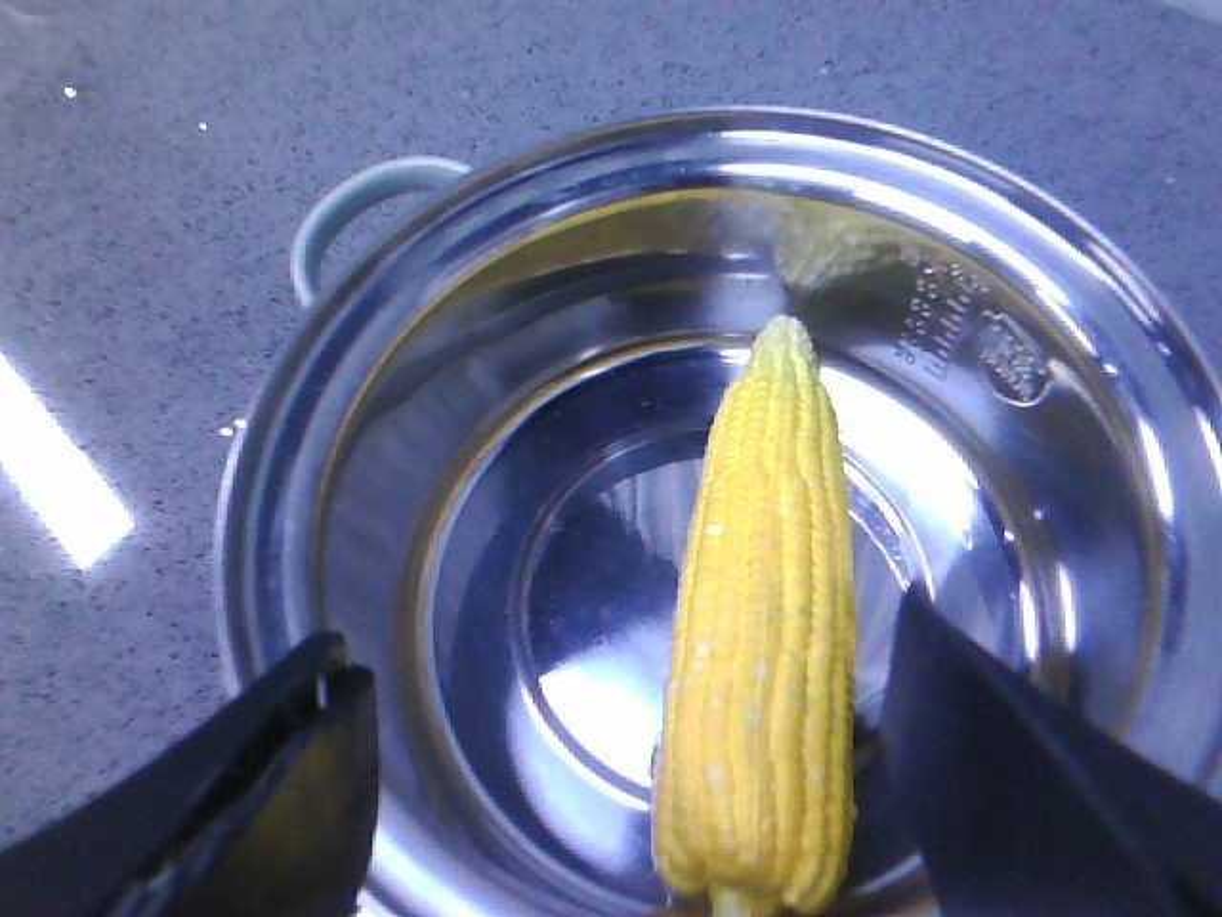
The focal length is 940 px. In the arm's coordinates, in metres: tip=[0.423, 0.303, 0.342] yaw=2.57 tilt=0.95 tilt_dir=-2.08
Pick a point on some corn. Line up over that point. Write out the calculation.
Corn: pixel (753, 793)
Where the gripper would land: (666, 839)
Offset right in the image ~ 0.018 m
Offset up in the image ~ 0.007 m
Image right, in the arm's axes = (cos(yaw), sin(yaw)) = (cos(2.57), sin(2.57)) = (-0.841, 0.541)
Image up, in the arm's axes = (-sin(yaw), cos(yaw)) = (-0.541, -0.841)
Move = offset right * image right + offset up * image up = 0.018 * (-0.841, 0.541) + 0.007 * (-0.541, -0.841) = (-0.019, 0.004) m
Target = tip + move = (0.423, 0.303) + (-0.019, 0.004) = (0.404, 0.307) m
Distance to move = sqrt((-0.019)**2 + 0.004**2) = 0.019 m
Already lined up (within 0.02 m)? 0.019 < 0.02, so yes
